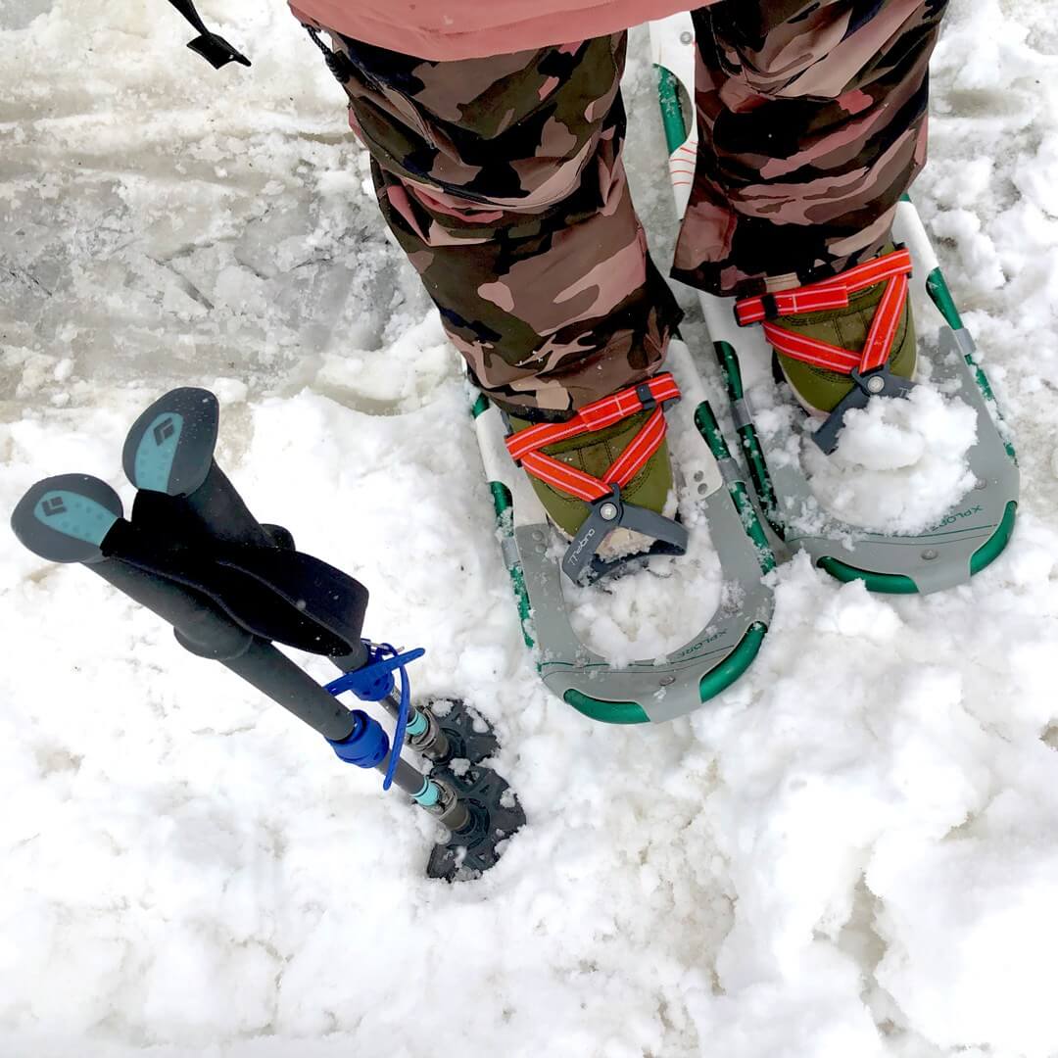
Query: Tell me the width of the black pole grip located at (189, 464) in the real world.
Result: around 4 cm
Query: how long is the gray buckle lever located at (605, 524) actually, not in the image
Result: around 9 cm
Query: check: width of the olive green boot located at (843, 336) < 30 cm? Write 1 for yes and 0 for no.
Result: 1
